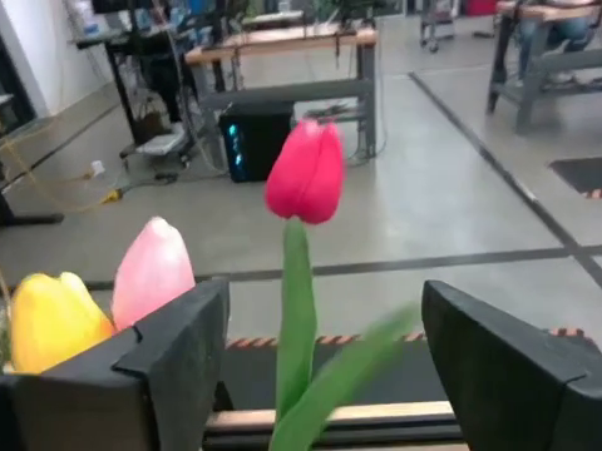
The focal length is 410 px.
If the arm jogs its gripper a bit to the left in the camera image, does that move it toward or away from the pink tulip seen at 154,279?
toward
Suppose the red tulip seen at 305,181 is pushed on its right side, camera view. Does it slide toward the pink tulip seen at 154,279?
yes
